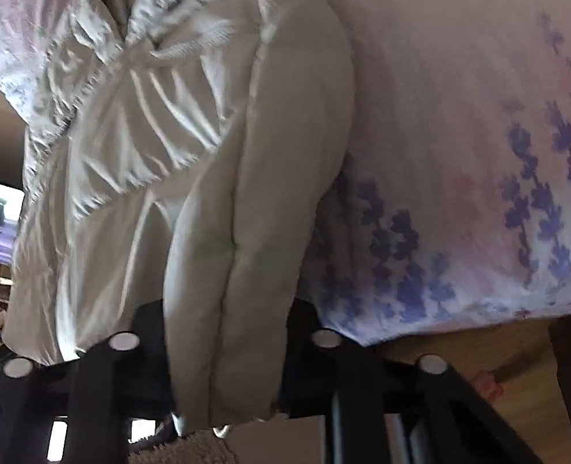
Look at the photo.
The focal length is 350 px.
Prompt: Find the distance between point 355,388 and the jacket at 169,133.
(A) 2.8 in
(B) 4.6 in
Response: B

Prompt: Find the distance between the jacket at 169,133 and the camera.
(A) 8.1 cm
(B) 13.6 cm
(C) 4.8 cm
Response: B

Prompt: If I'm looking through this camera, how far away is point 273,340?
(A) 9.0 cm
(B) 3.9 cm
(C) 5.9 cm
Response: A

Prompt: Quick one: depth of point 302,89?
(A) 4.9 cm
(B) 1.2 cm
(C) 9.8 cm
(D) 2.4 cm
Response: C

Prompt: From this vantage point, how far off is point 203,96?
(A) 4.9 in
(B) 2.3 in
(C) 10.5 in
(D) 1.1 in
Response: A

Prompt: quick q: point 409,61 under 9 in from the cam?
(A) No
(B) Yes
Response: B

